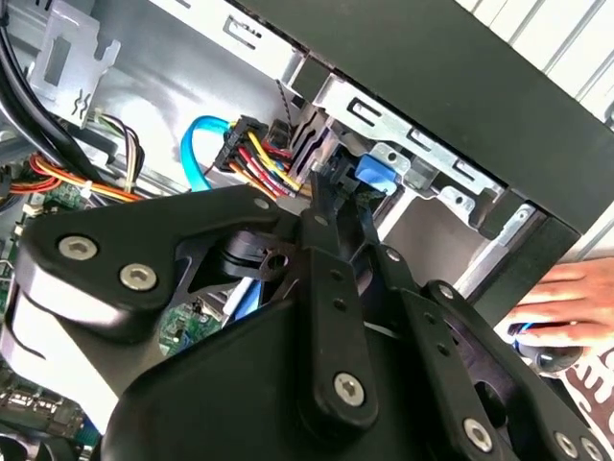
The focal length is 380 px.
| nearest pick (the surface at <559, 175>, the surface at <119, 73>) | The surface at <559, 175> |
| the blue bracket @ <373, 177> z distance from camera | 6 inches |
| the surface at <416, 327> compared to the surface at <160, 438>, nearer | The surface at <160, 438> |
| range the blue bracket @ <373, 177> to the surface at <559, 175> | 3 inches |
| straight-line distance the surface at <160, 438> to the surface at <441, 147> | 5 inches |
